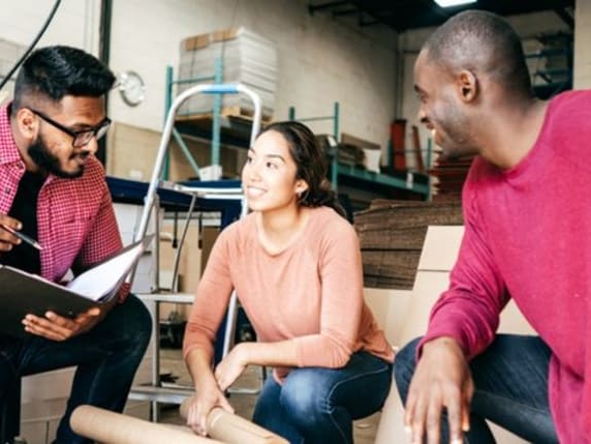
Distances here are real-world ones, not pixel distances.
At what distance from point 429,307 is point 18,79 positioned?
1.29 meters

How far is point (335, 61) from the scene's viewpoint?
346 inches

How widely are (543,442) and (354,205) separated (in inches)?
304

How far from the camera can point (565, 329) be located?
117cm

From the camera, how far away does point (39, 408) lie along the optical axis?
2161 mm

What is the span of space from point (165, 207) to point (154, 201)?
83 cm

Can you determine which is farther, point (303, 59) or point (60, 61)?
point (303, 59)

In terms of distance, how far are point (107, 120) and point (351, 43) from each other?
7.75m

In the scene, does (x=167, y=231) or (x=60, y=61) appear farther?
(x=167, y=231)

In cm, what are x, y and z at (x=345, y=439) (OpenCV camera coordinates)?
(11, 49, 164)

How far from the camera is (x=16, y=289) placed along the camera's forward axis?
4.71ft

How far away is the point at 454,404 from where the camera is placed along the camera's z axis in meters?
1.14

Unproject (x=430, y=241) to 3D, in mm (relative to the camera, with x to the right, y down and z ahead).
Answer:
(431, 63, 2351)

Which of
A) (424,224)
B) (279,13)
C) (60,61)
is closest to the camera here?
(60,61)

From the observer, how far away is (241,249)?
1.83 m

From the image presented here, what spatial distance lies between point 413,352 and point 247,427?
34 centimetres

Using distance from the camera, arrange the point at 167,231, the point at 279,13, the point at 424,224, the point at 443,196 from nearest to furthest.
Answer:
the point at 424,224
the point at 443,196
the point at 167,231
the point at 279,13

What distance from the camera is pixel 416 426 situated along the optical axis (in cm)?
114

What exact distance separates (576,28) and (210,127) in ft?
11.6

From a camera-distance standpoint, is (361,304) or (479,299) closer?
(479,299)

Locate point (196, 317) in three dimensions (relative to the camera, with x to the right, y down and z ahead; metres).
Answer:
(-0.24, 0.23, 1.78)

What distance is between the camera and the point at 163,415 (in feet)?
9.13

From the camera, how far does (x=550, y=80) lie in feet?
28.5
